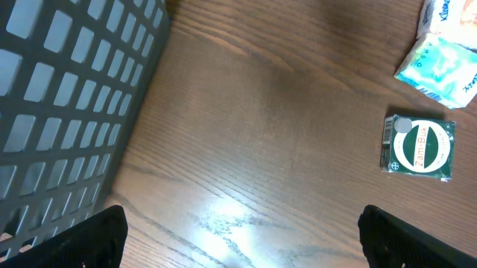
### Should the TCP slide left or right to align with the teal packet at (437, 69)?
My answer: right.

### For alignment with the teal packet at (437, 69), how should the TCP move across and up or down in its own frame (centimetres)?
To center the teal packet at (437, 69) on the tool axis, the gripper moves 21.1 centimetres to the right and 2.2 centimetres up.

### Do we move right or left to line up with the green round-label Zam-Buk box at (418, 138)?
Going by the photo, right.

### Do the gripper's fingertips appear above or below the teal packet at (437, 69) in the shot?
The gripper's fingertips appear below the teal packet at (437, 69) in the shot.

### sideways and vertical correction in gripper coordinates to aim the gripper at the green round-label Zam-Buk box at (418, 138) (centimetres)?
Shift 19.2 centimetres to the right and 4.4 centimetres down.

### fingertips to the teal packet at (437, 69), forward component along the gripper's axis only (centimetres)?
Roughly 18.9 centimetres ahead of the tips.

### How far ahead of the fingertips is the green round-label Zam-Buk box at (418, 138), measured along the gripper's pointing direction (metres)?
About 0.159 metres, forward only.

